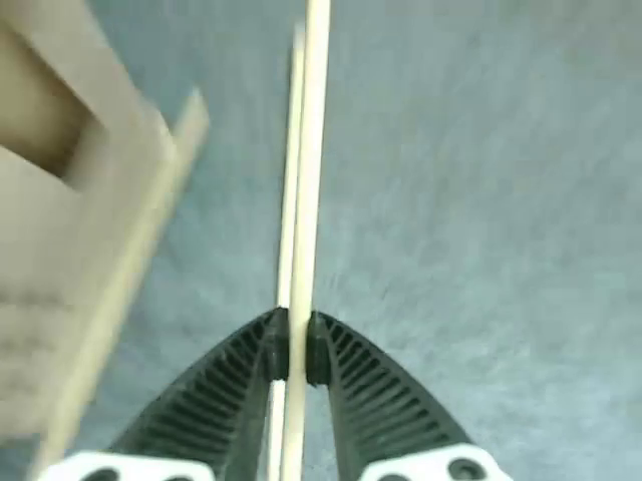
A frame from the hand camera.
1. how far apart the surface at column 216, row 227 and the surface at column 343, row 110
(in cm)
Close to 8.4 centimeters.
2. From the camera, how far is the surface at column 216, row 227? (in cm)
Around 20.9 centimeters.
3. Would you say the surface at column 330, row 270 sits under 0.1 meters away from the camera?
no
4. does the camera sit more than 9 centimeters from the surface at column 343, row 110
yes
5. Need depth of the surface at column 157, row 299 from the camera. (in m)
The surface at column 157, row 299 sits about 0.202 meters away.
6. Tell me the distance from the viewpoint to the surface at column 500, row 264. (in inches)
Approximately 8.7 inches.
